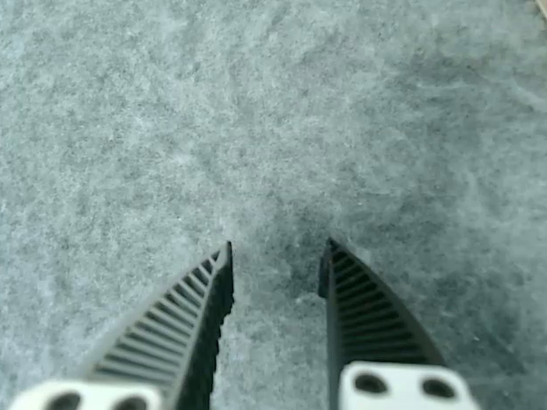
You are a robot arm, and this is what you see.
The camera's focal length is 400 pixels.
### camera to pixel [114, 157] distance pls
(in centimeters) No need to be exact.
The camera is 17 centimeters from pixel [114, 157].

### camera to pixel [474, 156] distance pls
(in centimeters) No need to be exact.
The camera is 14 centimeters from pixel [474, 156].

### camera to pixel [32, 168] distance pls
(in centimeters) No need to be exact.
The camera is 18 centimeters from pixel [32, 168].

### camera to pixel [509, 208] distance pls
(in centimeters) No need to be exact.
The camera is 13 centimeters from pixel [509, 208].

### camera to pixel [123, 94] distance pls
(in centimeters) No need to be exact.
The camera is 18 centimeters from pixel [123, 94].

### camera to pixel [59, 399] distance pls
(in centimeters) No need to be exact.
The camera is 6 centimeters from pixel [59, 399].

